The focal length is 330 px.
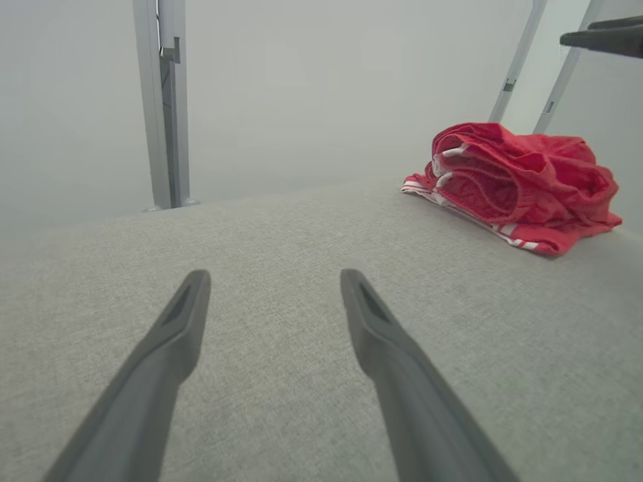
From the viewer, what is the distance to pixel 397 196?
0.404 metres

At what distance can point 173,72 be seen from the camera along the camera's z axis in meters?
0.497

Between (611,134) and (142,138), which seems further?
(611,134)

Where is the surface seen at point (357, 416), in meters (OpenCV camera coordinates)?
(0.015, 0.074, 0.137)

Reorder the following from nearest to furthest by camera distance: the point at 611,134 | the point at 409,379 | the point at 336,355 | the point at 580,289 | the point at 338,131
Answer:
1. the point at 409,379
2. the point at 336,355
3. the point at 580,289
4. the point at 338,131
5. the point at 611,134

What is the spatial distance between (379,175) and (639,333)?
0.741m

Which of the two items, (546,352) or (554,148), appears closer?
(546,352)

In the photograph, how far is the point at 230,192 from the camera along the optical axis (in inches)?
26.07

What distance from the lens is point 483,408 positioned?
0.153 m

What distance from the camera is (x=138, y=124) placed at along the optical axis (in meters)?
0.494

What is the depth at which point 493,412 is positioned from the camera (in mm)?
152

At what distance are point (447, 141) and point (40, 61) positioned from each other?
50.7cm

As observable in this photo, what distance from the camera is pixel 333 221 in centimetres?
31.0

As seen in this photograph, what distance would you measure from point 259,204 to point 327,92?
1.485 feet

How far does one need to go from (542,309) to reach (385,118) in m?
0.698

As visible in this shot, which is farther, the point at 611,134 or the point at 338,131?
the point at 611,134

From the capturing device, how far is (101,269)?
194 millimetres

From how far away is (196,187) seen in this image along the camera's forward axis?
0.613 metres

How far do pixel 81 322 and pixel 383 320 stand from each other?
0.155 meters

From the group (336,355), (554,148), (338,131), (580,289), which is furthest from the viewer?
(338,131)

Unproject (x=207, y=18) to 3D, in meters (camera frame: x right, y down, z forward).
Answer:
(-0.173, -0.342, 0.493)

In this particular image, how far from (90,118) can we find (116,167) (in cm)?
8.1

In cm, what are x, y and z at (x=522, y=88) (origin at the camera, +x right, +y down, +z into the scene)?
(62.8, -48.0, 111.8)
